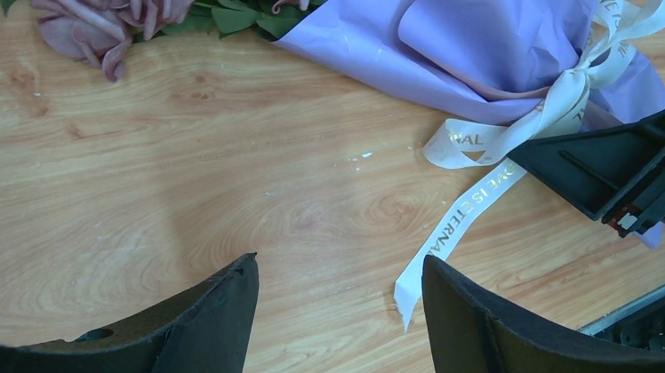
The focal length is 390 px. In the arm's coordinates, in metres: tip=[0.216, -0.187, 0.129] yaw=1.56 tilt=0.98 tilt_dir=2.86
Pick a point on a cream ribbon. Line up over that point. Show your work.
Cream ribbon: pixel (629, 21)
Where the gripper would land: (272, 247)
Gap right in the image ≈ 0.260 m
Gap up in the image ≈ 0.177 m
Image right, in the arm's axes = (cos(yaw), sin(yaw)) = (cos(1.56), sin(1.56)) = (0.011, 1.000)
Image up, in the arm's axes = (-sin(yaw), cos(yaw)) = (-1.000, 0.011)
Move = gap right × image right + gap up × image up = 0.260 × (0.011, 1.000) + 0.177 × (-1.000, 0.011) = (-0.174, 0.262) m
Goal = tip + move = (0.216, -0.187) + (-0.174, 0.262) = (0.042, 0.075) m
Distance to move = √((-0.174)² + 0.262²) = 0.315 m
Lined up before the move (within 0.02 m)? 0.315 ≥ 0.02, so no
